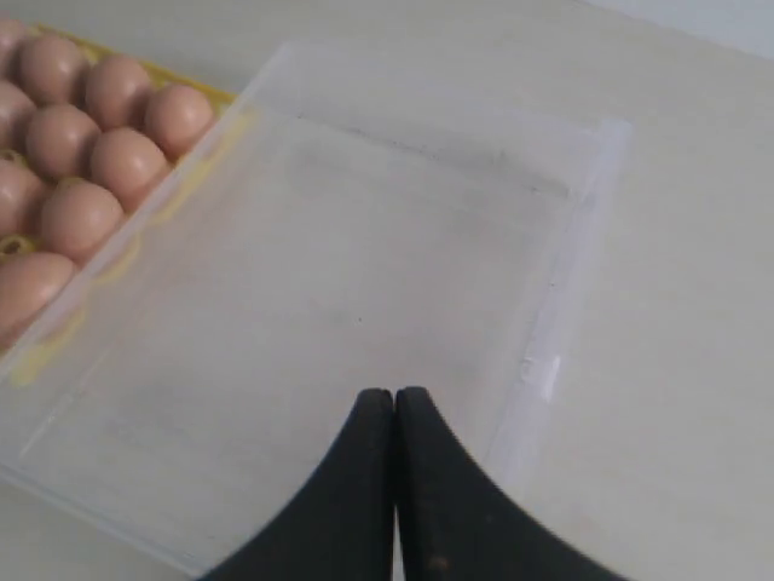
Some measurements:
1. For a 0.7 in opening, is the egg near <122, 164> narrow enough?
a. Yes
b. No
b. No
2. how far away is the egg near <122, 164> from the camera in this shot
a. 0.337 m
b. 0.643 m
a. 0.337 m
